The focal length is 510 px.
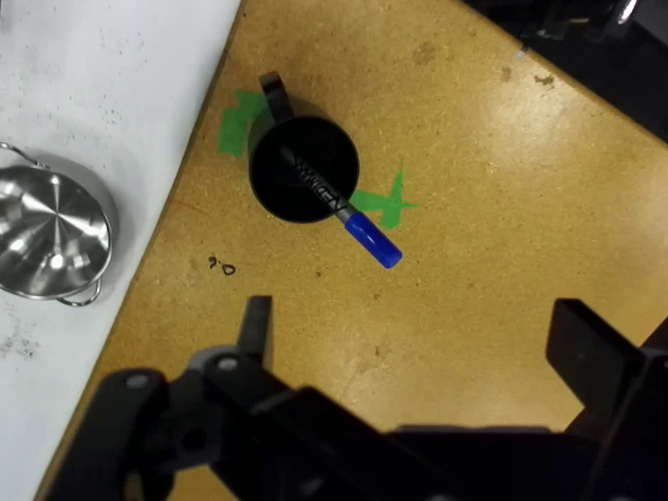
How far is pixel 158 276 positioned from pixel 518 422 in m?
0.493

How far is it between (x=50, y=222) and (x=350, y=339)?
0.324m

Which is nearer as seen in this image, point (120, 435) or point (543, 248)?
point (120, 435)

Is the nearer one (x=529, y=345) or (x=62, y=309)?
(x=62, y=309)

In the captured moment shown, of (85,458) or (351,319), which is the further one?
(351,319)

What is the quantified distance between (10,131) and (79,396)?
11.40 inches

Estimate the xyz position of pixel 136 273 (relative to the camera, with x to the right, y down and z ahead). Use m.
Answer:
(-0.195, 0.023, 0.501)

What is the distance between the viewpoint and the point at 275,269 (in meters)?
0.522

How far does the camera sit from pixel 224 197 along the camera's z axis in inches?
18.91

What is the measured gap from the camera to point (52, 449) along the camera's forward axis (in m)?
0.577

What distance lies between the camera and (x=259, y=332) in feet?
0.429

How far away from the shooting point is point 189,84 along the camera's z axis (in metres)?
0.434

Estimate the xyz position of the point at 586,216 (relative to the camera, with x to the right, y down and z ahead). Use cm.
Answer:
(26.8, -3.6, 55.2)

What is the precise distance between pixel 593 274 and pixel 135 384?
58.9 cm

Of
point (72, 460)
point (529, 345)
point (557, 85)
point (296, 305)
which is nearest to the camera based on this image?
point (72, 460)

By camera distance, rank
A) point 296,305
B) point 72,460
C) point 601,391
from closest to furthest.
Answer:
point 72,460
point 601,391
point 296,305

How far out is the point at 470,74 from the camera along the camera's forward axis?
46.4cm

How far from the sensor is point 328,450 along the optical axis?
0.082 m

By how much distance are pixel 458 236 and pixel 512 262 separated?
2.95 inches

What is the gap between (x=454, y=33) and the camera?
44.7 cm

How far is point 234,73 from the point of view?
0.435 meters

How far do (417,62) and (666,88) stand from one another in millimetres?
1052

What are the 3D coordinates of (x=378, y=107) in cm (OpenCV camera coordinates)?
(4.0, -13.0, 46.5)
